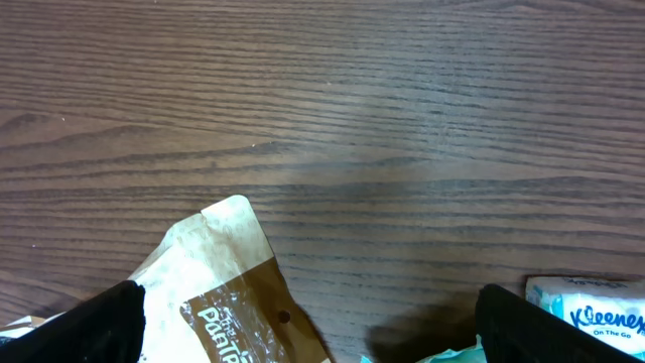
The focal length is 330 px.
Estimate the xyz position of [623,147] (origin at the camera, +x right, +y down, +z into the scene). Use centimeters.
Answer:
(14.8, -1.6, 15.8)

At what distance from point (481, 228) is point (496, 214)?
1.1 centimetres

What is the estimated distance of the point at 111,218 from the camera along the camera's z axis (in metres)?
0.219

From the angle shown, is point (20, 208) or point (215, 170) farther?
point (20, 208)

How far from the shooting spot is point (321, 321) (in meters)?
0.195

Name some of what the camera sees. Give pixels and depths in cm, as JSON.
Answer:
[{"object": "tan bag", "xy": [227, 287], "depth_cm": 18.3}]

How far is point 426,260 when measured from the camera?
7.10 inches

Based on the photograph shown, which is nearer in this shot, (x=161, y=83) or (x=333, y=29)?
(x=333, y=29)

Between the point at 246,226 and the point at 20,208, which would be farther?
the point at 20,208

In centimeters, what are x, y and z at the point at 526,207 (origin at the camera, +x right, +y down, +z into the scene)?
(10.7, 1.4, 16.8)

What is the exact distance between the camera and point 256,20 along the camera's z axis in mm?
188

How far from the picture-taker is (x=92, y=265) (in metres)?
0.225

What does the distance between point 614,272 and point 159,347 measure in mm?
248

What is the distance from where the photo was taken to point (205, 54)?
196mm

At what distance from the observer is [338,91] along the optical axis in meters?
0.183

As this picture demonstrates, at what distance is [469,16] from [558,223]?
116 millimetres

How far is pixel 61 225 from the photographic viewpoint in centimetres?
22.8

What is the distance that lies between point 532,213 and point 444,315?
72 millimetres
